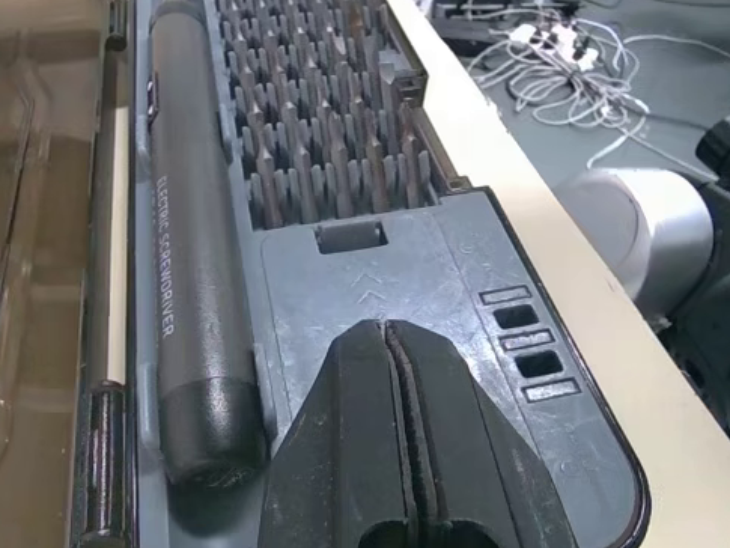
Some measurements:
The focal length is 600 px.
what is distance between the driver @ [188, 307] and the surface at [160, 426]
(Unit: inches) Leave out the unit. 0.9
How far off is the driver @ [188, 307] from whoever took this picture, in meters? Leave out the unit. 0.106
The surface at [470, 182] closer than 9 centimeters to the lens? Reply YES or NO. NO.
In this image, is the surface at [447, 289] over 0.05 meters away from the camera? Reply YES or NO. YES.
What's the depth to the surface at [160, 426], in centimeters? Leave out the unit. 9.5
